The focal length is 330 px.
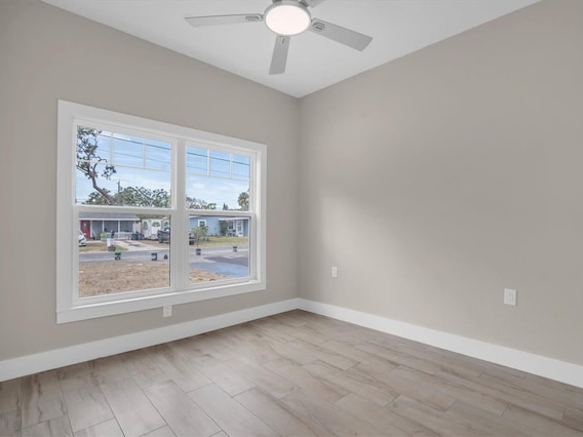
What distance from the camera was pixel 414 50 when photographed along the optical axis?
3.13 m

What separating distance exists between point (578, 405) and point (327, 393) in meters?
1.56

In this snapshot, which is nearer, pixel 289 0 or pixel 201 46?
pixel 289 0

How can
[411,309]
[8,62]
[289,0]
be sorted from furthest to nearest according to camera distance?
[411,309] → [8,62] → [289,0]

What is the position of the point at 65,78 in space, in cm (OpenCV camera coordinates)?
(-178, -111, 268)

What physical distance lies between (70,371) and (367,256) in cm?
279

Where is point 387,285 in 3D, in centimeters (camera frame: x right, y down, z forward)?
(100, 70, 336)

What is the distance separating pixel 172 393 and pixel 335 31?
2671mm

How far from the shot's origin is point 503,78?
2576mm

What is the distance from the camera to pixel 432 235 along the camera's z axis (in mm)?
3010

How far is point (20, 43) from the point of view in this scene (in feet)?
8.18

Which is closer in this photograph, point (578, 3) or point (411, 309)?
point (578, 3)

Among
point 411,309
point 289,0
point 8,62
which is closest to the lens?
point 289,0

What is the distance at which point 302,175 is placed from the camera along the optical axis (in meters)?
4.34

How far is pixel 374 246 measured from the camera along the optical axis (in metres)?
3.50

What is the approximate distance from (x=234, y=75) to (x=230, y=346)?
2860mm

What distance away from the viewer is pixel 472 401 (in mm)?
2050

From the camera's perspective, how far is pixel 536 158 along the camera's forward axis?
2.40 m

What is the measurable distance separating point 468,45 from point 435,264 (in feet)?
6.36

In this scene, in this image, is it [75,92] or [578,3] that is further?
[75,92]

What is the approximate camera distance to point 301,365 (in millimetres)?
2622

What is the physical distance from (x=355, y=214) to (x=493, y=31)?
206 centimetres

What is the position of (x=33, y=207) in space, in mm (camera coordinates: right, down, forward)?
(-1931, -81, 2554)
